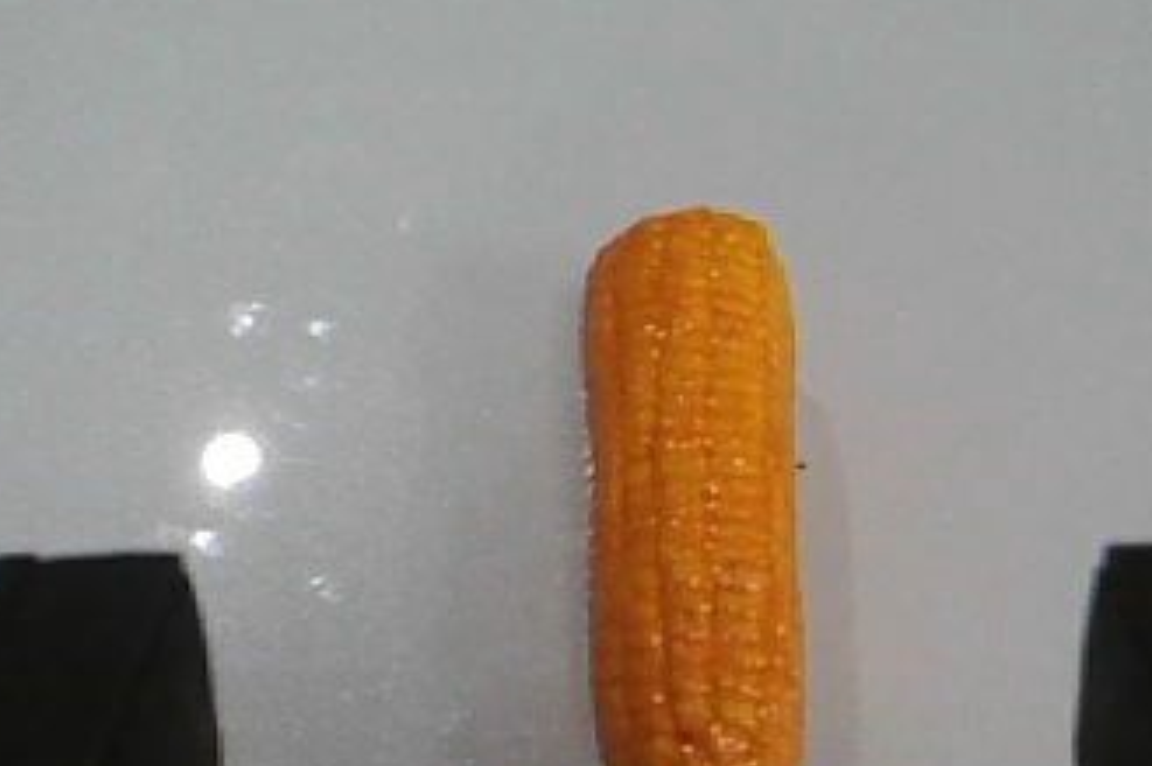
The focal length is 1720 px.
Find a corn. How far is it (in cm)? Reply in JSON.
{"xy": [695, 533], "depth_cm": 31.5}
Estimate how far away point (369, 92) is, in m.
0.437
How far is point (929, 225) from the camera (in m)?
0.408
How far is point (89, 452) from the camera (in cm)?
37.4
